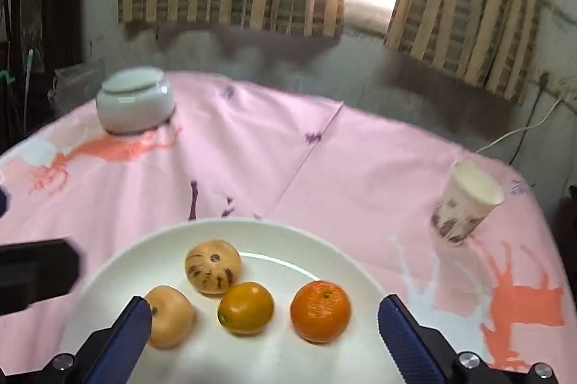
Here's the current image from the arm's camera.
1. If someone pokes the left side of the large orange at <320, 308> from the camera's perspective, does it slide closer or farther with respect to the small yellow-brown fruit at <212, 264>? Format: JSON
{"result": "farther"}
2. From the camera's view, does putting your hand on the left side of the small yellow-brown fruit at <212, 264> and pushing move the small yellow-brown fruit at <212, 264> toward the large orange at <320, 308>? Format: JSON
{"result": "yes"}
